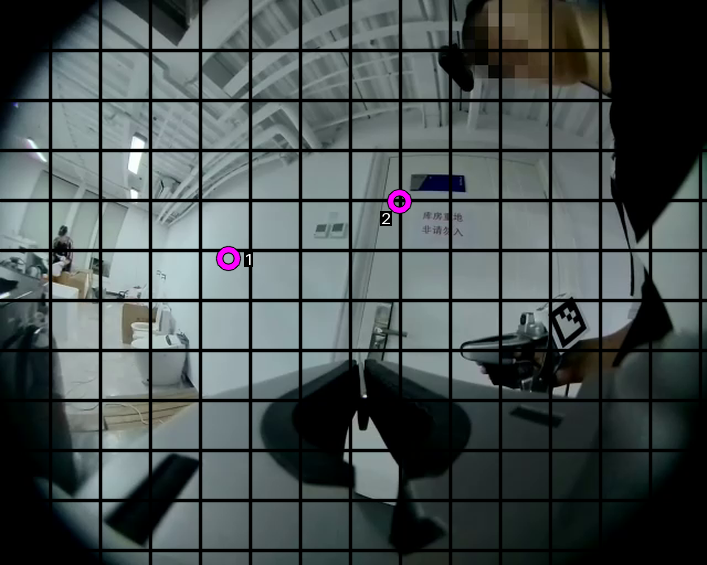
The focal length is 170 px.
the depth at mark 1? 50.9 in
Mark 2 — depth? 31.6 in
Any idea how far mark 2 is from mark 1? 58.4 in
